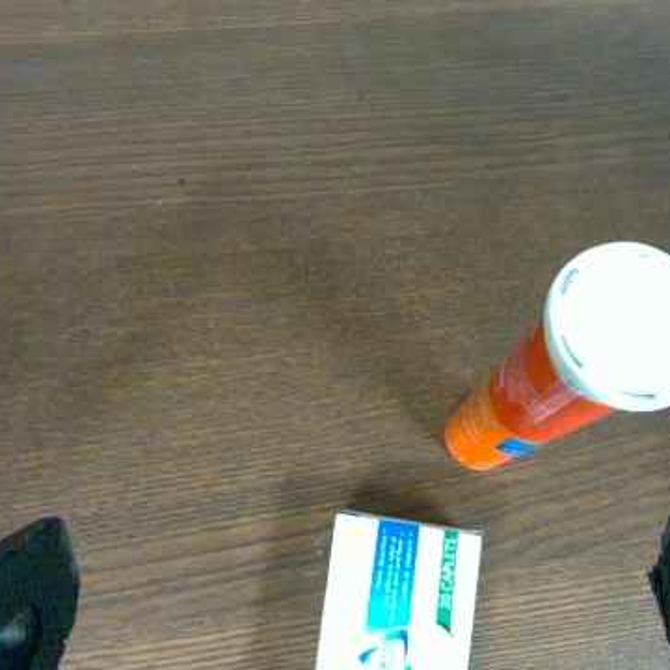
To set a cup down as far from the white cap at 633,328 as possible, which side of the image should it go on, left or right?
left
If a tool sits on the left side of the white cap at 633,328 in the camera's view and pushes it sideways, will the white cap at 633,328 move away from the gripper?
yes
